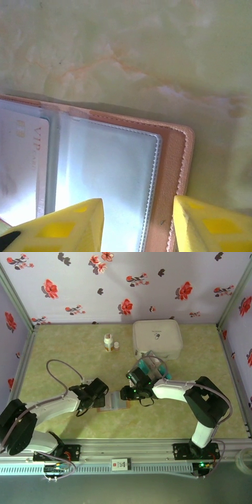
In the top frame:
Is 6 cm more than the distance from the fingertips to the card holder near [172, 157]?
yes
